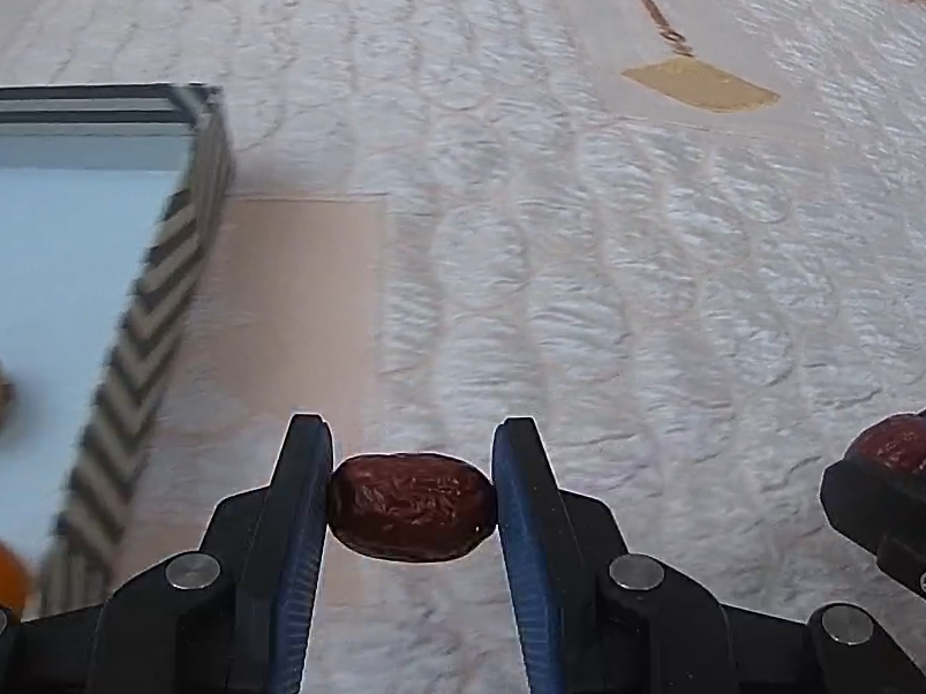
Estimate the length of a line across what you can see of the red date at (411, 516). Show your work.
Physical span ≈ 1.9 cm
Opposite edges: (411, 453), (411, 562)
Apparent span = 562 - 453 = 109 px
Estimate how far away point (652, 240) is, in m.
0.228
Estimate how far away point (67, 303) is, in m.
0.201
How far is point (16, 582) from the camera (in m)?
0.126
